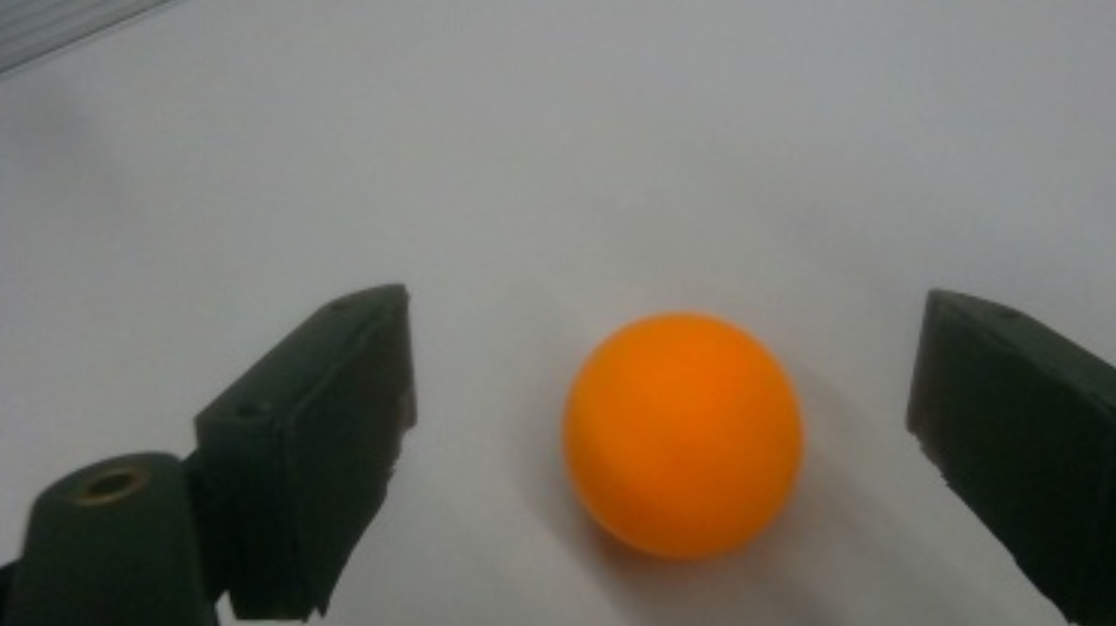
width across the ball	38 mm
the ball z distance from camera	100 mm
